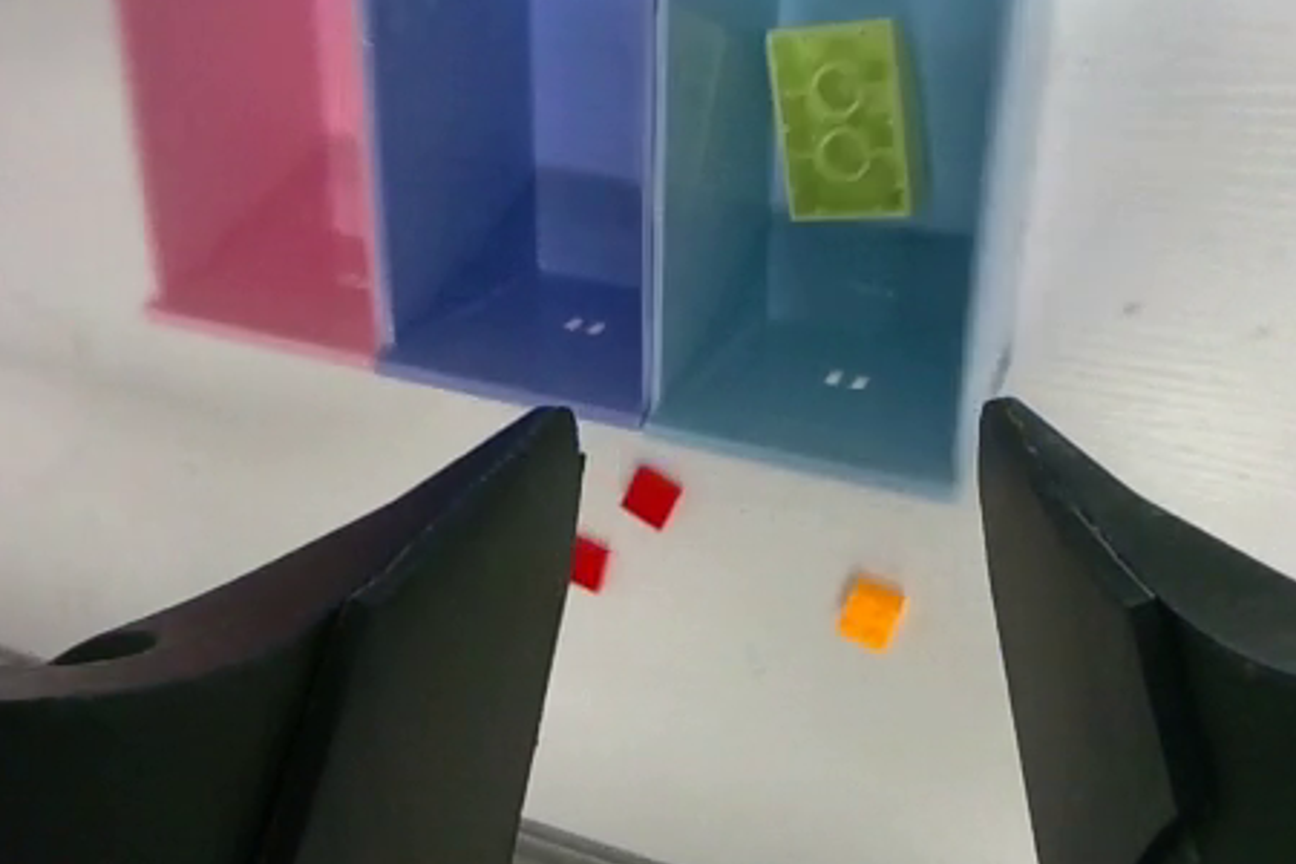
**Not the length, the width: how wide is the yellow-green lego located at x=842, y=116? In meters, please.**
0.032m

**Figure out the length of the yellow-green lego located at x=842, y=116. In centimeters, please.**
4.7cm

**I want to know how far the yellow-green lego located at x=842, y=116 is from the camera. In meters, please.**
0.276m

